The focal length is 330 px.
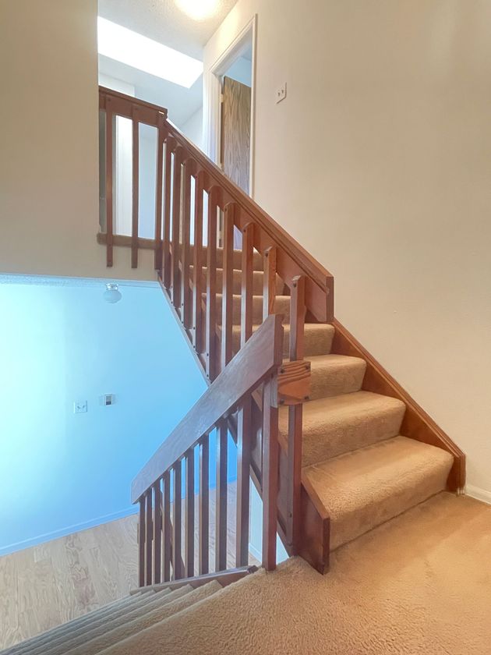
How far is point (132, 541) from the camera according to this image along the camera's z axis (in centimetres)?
305

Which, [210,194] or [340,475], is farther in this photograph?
[210,194]

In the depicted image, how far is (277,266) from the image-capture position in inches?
47.3

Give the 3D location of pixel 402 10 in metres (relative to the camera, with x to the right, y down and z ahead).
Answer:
(0.82, -1.66, 1.75)

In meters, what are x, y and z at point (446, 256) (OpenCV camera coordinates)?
(0.97, -0.34, 1.61)

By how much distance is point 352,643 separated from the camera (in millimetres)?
838

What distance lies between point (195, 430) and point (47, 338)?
2.33 meters

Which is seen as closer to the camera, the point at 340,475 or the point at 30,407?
the point at 340,475

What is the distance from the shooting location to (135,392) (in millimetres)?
3510

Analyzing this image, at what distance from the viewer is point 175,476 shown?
1.54m

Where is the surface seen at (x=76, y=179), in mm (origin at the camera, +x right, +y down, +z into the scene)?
(-917, -803, 1812)

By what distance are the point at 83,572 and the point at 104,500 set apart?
72cm

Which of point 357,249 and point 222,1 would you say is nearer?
point 357,249

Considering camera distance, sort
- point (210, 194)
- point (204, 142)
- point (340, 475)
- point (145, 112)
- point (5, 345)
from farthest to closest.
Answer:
point (204, 142) > point (5, 345) > point (145, 112) > point (210, 194) > point (340, 475)

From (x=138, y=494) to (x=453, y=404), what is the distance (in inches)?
70.1

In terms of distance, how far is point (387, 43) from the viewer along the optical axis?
1.83 m

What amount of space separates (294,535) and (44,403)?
9.08 ft

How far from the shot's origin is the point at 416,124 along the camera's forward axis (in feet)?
5.62

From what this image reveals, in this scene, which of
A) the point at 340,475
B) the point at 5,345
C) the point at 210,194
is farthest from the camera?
the point at 5,345

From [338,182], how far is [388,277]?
2.42 ft

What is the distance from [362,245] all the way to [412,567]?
5.19 feet

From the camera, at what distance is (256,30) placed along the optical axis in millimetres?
2805

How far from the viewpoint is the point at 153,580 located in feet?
6.61
